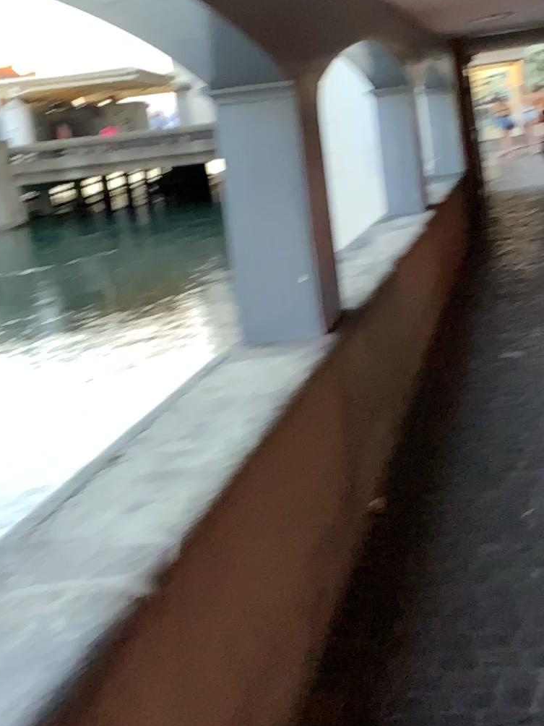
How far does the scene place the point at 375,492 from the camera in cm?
423

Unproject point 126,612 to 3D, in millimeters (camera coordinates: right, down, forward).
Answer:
(-238, 409, 1991)

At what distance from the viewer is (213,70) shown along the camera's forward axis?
132 inches

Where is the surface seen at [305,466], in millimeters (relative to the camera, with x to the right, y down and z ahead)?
(98, 296, 3407)

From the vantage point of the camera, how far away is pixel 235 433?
292 cm

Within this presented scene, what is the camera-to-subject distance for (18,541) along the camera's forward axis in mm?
2331

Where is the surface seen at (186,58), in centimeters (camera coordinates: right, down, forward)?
(-25, -86, 325)

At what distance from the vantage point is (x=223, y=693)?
2.44 meters

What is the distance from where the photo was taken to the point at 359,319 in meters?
4.76

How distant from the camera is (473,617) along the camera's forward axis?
10.4 ft

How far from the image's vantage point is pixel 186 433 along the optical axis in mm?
2921

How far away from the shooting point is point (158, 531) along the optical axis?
91.4 inches
